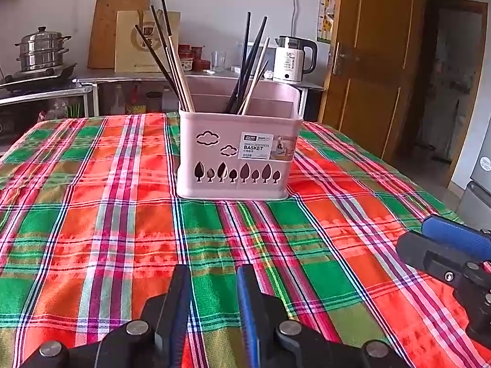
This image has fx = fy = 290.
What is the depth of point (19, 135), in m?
1.156
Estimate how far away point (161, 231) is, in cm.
29.6
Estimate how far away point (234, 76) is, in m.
1.395
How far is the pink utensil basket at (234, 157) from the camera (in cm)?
34.8
